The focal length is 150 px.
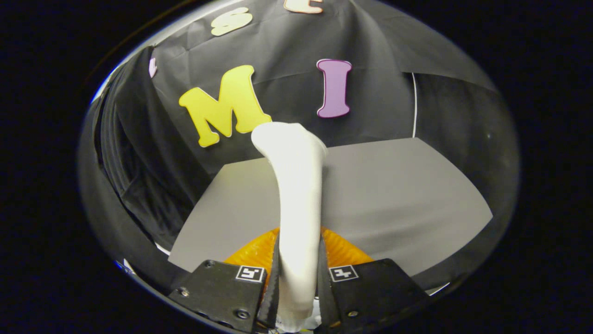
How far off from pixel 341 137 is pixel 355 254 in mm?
643

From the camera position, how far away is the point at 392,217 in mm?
142

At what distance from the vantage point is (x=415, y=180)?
181 mm

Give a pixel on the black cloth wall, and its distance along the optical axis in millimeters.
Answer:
[287, 93], 494 millimeters

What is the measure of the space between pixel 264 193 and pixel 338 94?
21.06 inches

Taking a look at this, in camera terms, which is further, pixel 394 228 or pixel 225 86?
pixel 225 86

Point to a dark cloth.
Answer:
(134,152)

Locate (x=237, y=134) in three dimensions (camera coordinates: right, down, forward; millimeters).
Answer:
(-261, -162, 562)

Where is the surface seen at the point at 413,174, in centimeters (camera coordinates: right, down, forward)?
(18.6, 1.1, 19.2)

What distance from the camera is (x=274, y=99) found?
1.654 feet

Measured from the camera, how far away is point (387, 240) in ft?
0.389

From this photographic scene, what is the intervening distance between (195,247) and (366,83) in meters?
0.764

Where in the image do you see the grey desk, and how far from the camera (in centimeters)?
[398,195], 16.7 centimeters

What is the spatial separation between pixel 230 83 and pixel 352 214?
59.4cm

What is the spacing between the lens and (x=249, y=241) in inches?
6.02

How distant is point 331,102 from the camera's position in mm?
546

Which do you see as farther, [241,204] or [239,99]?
[239,99]

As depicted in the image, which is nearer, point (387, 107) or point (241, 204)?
point (241, 204)

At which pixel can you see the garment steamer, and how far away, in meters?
(296, 195), 0.126 meters

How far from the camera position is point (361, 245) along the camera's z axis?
0.409ft

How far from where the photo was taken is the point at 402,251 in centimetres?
9.9
